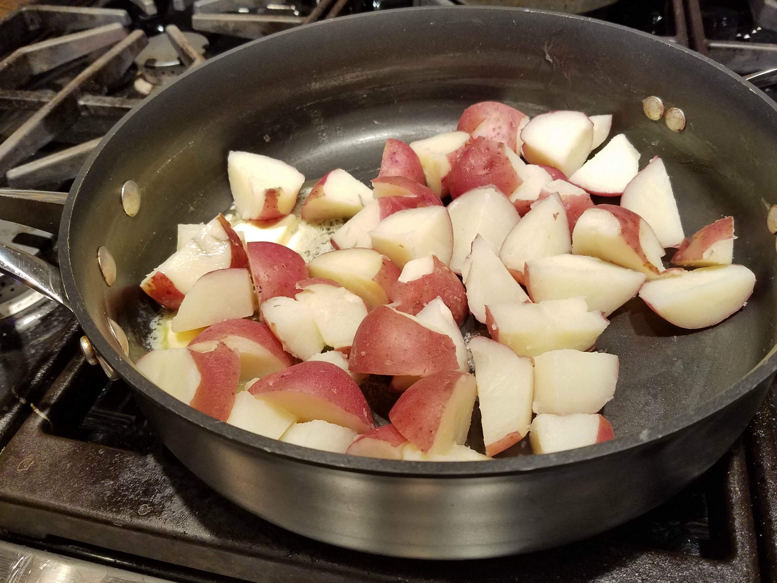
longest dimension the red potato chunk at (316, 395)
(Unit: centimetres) It comes to about 4.8 centimetres.
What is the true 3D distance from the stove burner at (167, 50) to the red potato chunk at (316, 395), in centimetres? Roughly 31.6 centimetres.
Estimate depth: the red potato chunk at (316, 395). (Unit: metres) 0.348 metres or so.
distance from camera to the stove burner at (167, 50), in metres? Somewhere near 0.559 metres.
